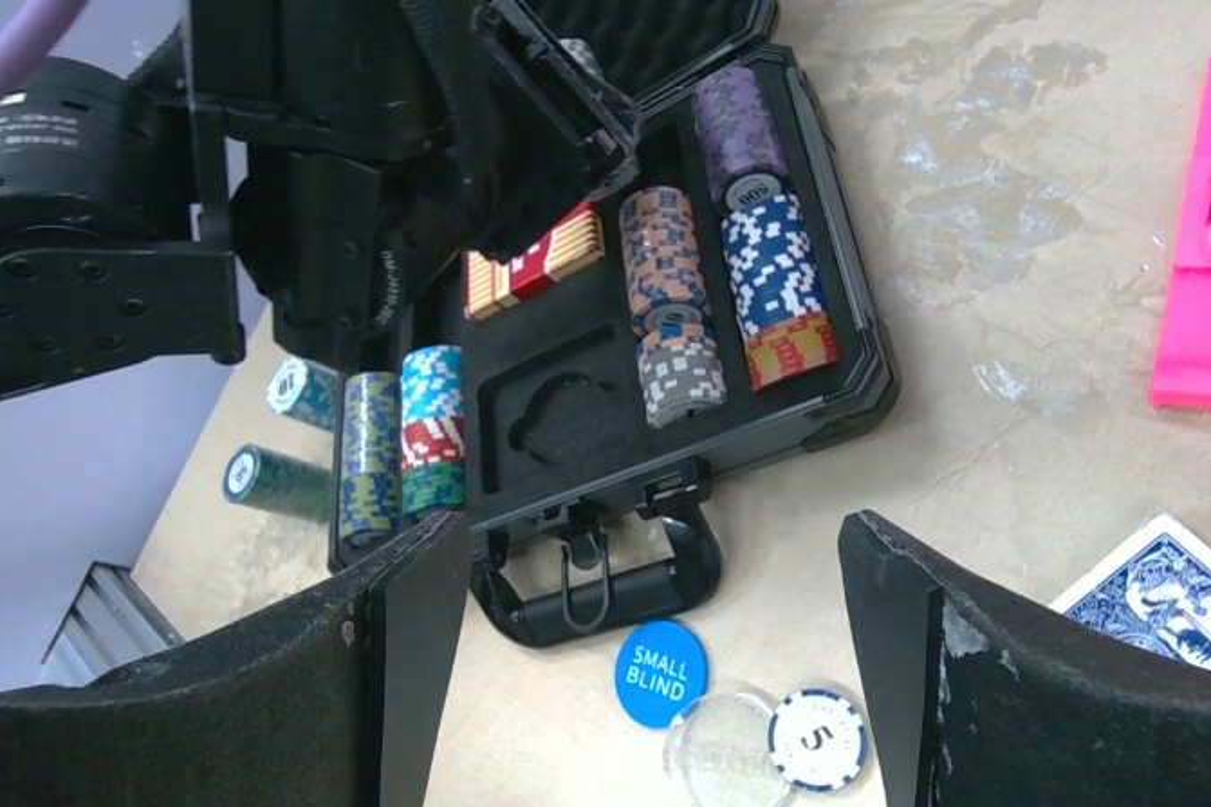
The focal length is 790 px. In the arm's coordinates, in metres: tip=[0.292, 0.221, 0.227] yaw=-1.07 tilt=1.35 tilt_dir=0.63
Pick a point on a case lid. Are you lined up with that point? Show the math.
Case lid: pixel (666, 40)
Going straight down, the gripper lands at: (934, 667)
Error right in the picture ≈ -0.081 m
Error up in the picture ≈ 0.340 m
Picture right, in the arm's axes = (cos(yaw), sin(yaw)) = (cos(-1.07), sin(-1.07)) = (0.480, -0.877)
Picture up, in the arm's axes = (-sin(yaw), cos(yaw)) = (0.877, 0.480)
Move = error right × picture right + error up × picture up = -0.081 × (0.480, -0.877) + 0.340 × (0.877, 0.480) = (0.259, 0.234) m
Goal = tip + move = (0.292, 0.221) + (0.259, 0.234) = (0.551, 0.455) m
Distance to move = √(0.259² + 0.234²) = 0.349 m
Lined up (within 0.02 m)? 0.349 ≥ 0.02, so no
